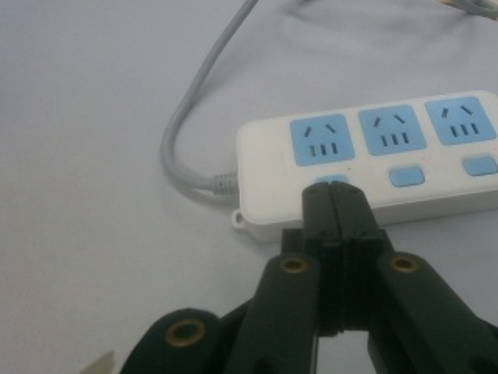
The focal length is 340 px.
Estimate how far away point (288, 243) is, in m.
0.089
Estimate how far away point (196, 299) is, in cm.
18.7
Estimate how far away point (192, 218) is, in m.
0.211
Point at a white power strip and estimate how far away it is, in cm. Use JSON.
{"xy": [434, 155], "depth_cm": 19.1}
